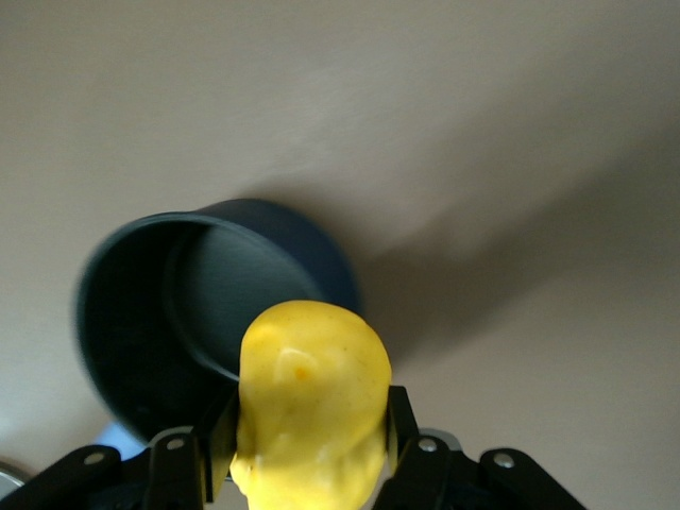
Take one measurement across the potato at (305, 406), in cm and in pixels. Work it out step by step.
Physical span ≈ 5.1 cm
Endpoints: (240, 403), (387, 411)
Apparent span = sqrt((387 - 240)^2 + (411 - 403)^2) = 147 px
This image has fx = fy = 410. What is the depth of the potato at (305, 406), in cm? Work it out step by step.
Distance = focal length * physical span / apparent span = 410 * 5.1 / 147 = 14.2 cm
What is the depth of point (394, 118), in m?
0.248
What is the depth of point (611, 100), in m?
0.220
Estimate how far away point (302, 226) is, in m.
0.266
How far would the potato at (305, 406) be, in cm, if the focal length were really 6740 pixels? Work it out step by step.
Distance = focal length * physical span / apparent span = 6740 * 5.1 / 147 = 233.8 cm
